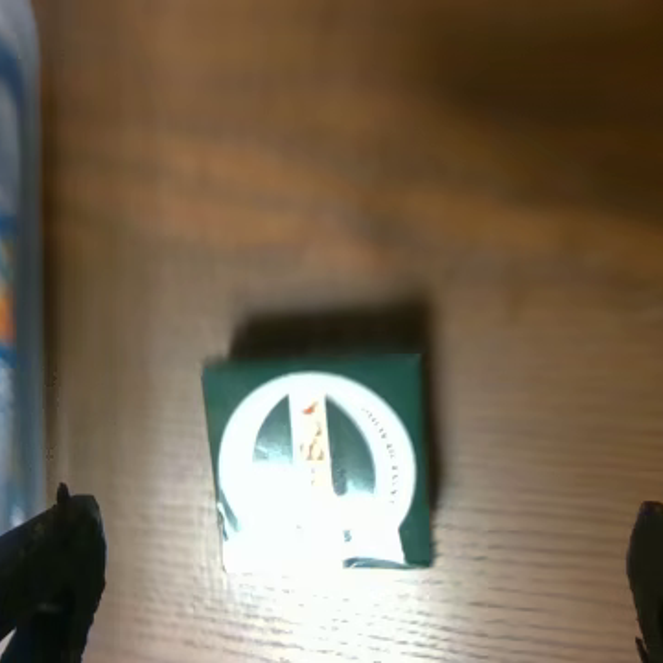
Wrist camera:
Need the left-right offset of the green box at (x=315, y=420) wrt the fingertips. (Unit: metres) Leave out the unit. Use signs: + is right. -0.014
Robot self-check: advance 0.047 m in gripper direction; still short of the green box? True or false? true
